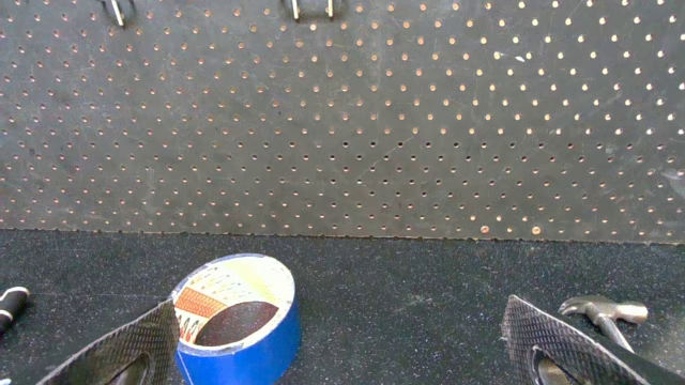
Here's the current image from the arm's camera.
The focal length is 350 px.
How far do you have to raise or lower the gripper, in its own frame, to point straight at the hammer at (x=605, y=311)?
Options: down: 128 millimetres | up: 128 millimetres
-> down: 128 millimetres
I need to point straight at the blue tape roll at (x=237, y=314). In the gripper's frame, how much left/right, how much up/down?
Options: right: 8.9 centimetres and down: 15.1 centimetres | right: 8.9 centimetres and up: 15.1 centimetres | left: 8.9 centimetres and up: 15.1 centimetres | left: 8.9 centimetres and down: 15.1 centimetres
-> left: 8.9 centimetres and down: 15.1 centimetres
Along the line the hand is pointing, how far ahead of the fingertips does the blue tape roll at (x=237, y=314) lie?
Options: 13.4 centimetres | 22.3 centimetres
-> 13.4 centimetres
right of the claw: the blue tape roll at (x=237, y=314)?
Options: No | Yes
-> No
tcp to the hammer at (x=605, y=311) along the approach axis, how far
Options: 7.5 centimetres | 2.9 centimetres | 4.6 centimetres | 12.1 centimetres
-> 12.1 centimetres
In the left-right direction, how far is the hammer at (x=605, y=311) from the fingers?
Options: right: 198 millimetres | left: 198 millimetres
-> right: 198 millimetres
